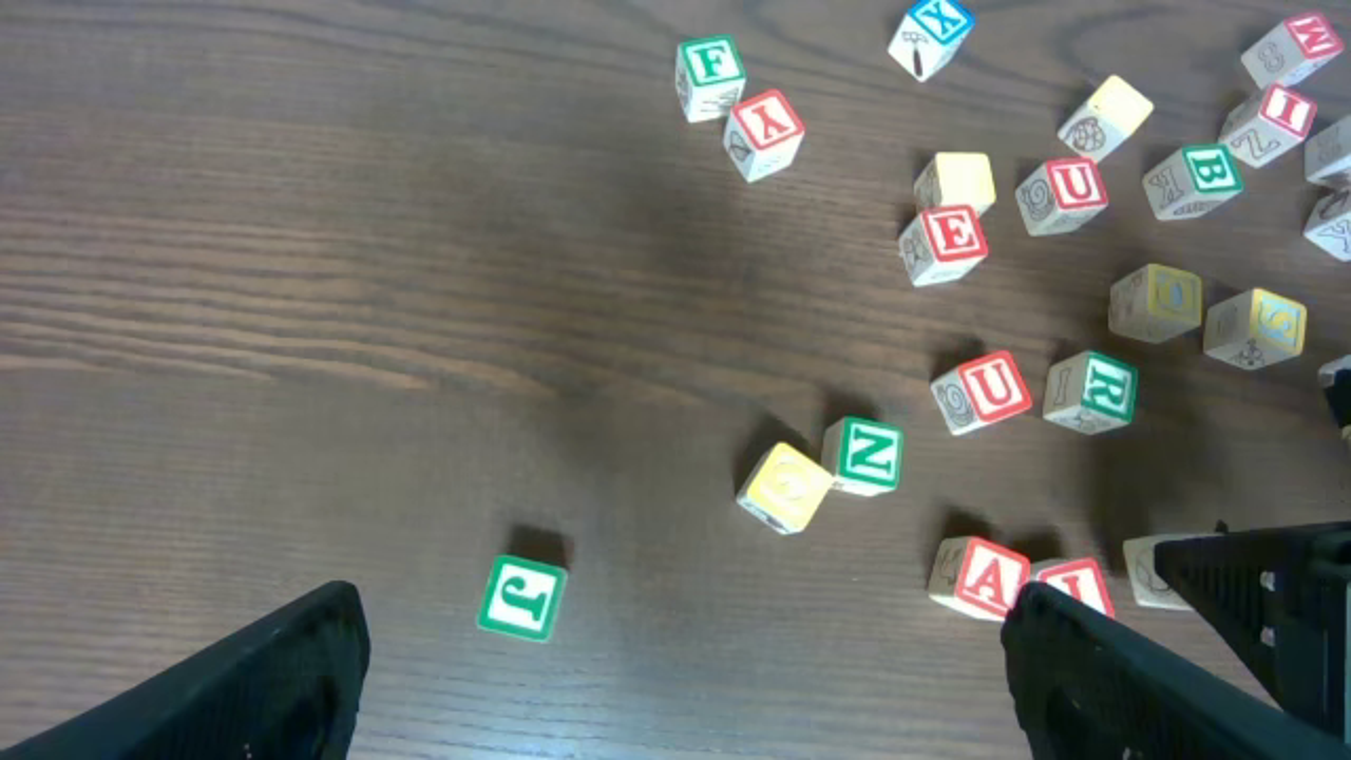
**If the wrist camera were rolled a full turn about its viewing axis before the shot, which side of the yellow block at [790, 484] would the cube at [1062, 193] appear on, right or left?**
right

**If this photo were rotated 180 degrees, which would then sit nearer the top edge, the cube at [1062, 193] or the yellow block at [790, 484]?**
the yellow block

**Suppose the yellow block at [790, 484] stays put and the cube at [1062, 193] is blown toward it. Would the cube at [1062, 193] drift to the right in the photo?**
no

